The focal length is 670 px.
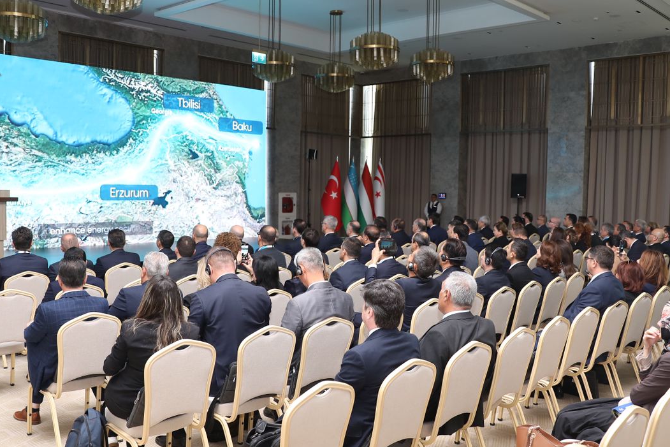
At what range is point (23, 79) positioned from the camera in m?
12.1

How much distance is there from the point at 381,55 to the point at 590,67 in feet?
27.3

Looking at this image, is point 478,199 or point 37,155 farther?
point 478,199

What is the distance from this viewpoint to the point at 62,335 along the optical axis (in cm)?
404

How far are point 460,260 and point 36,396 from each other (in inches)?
150

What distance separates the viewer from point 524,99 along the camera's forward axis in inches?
678

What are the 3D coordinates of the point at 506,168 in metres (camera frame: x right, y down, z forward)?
(4.54, -1.45, 17.63)

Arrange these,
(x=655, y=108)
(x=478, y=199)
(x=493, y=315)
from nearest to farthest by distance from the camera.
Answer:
(x=493, y=315)
(x=655, y=108)
(x=478, y=199)

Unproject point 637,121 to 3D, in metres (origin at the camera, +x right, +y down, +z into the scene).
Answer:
(6.95, -2.34, 15.34)

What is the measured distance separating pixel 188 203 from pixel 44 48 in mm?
4315

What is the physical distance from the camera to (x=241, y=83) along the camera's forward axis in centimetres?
1783

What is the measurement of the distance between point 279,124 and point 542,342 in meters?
14.9

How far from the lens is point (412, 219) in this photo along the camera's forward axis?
1976 cm

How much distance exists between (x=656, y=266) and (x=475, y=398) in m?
3.31

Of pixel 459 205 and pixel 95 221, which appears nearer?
pixel 95 221

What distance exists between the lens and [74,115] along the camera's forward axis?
12.8m

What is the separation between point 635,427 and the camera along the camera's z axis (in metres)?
2.59

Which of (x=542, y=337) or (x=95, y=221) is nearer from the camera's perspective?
(x=542, y=337)

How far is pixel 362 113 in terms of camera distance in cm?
2066

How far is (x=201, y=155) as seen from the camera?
14.7m

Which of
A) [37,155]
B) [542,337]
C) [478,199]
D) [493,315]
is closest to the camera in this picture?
[542,337]

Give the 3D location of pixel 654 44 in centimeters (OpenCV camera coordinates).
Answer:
(710, -398, 1485)

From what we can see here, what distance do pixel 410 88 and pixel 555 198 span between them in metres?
5.53
